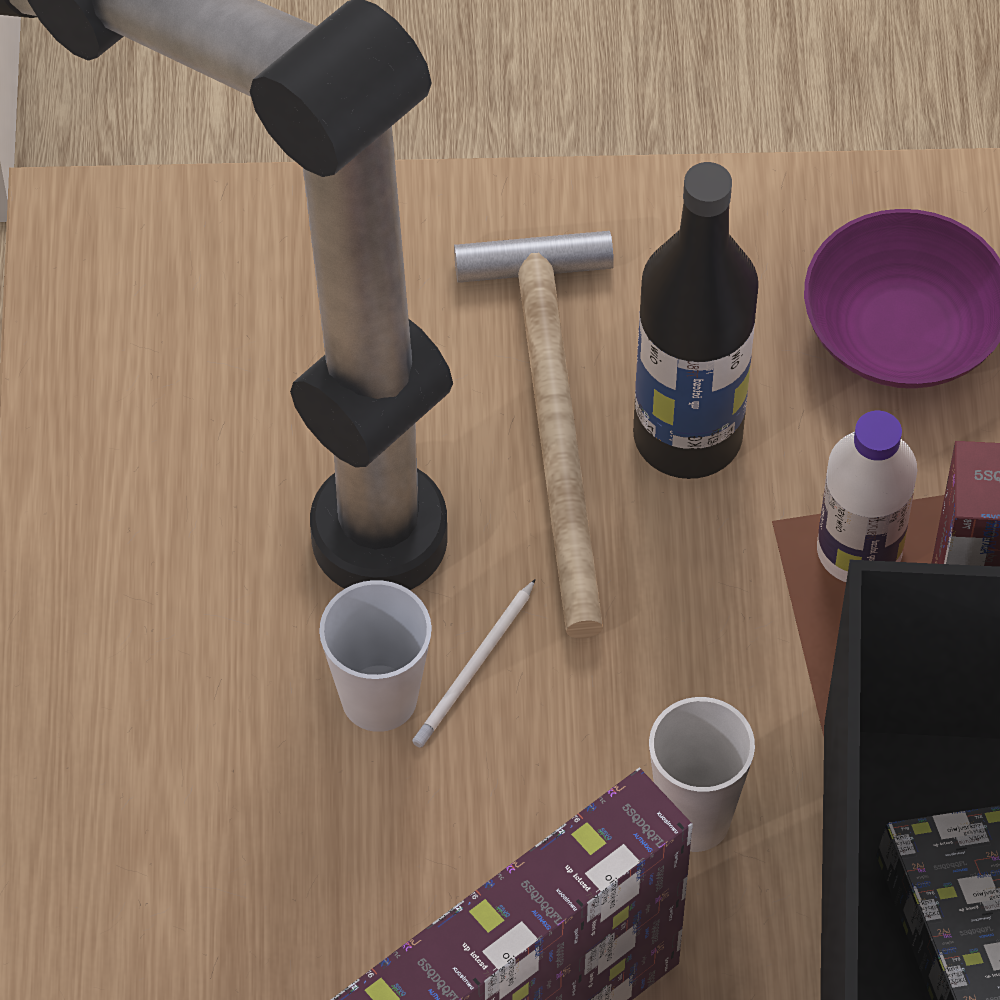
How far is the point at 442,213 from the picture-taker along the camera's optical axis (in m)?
2.829

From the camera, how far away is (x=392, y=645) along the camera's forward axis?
2.620m

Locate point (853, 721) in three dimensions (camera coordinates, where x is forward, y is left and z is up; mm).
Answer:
(2377, -212, -133)

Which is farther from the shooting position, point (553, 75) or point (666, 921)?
point (553, 75)

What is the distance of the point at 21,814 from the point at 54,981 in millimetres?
121

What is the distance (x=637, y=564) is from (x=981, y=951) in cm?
38.3

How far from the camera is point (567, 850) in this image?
2.348m

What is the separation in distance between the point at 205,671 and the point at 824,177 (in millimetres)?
586

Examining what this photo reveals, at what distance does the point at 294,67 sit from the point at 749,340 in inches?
19.26

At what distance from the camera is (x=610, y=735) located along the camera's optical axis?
2620mm

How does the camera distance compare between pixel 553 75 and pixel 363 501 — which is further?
pixel 553 75

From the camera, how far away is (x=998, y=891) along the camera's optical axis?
8.189 ft

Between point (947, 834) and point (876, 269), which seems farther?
point (876, 269)

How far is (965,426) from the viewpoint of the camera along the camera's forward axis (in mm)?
2740

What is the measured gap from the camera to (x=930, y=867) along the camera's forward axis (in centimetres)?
250.2

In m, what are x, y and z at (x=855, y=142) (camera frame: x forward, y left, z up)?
(3.826, -0.343, 0.345)

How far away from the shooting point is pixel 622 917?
94.22 inches
